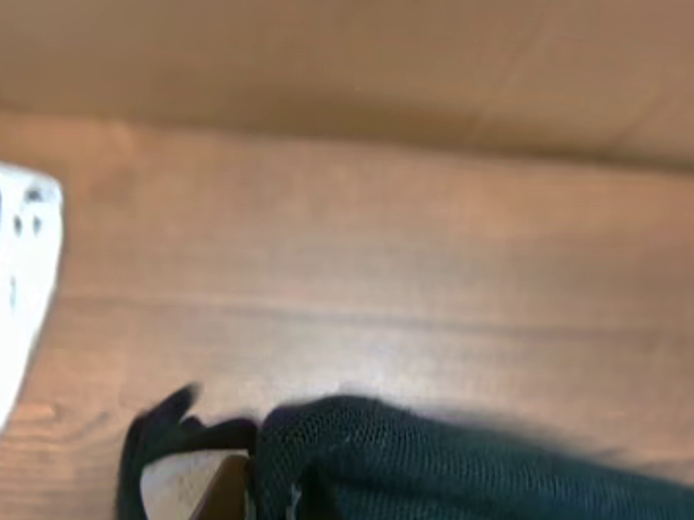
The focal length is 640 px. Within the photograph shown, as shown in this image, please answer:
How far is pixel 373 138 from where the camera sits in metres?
0.588

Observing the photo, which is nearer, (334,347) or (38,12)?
(38,12)

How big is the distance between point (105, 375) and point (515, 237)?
0.368 m

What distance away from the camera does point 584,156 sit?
2.048ft

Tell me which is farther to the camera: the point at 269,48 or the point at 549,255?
the point at 549,255

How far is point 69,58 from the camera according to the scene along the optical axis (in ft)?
1.544

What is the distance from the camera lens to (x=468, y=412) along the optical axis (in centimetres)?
52.1

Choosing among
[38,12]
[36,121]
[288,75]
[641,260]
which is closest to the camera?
[38,12]

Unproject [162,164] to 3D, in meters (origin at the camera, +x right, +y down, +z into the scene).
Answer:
(-0.162, -0.084, 0.548)

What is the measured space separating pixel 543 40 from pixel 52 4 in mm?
341

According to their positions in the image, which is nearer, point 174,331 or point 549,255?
point 174,331

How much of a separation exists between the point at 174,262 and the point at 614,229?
395mm

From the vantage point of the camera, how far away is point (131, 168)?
1.774ft

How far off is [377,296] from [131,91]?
0.266 metres

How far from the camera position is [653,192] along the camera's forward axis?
63.4 centimetres

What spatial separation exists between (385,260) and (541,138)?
0.597 feet

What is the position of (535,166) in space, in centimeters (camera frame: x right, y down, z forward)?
(17.3, -8.7, 62.0)

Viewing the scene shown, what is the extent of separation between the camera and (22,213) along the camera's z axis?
0.457 meters

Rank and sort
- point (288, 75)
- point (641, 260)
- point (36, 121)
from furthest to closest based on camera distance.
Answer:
1. point (641, 260)
2. point (36, 121)
3. point (288, 75)

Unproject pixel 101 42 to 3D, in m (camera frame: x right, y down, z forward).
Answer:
(-0.181, -0.161, 0.454)

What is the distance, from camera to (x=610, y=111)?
1.818 ft

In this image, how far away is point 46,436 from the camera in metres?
0.450

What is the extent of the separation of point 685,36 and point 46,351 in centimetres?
51.6
